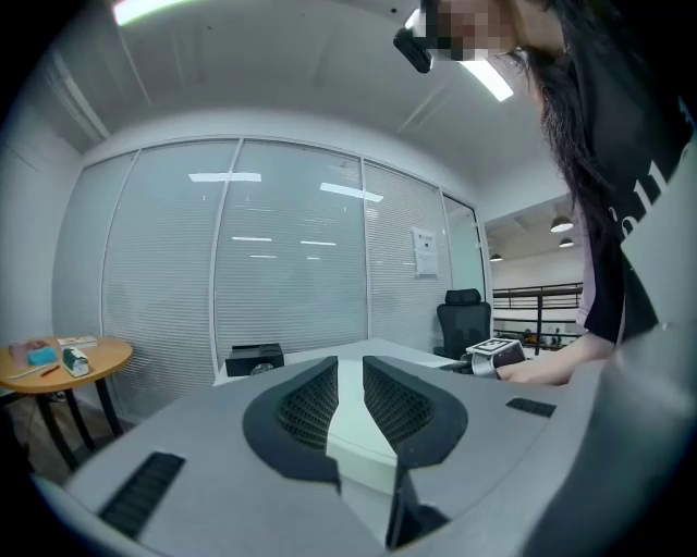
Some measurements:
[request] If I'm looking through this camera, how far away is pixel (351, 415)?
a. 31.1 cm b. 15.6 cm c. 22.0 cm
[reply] a
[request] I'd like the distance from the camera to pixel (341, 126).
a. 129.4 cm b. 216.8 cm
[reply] a
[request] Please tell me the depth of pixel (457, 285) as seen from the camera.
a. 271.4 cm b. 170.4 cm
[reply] b
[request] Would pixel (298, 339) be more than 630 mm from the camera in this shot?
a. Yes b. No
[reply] a
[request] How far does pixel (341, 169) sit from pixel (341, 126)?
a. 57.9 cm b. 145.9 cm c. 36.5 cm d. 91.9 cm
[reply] a
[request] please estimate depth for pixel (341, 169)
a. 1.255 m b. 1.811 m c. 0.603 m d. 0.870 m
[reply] a
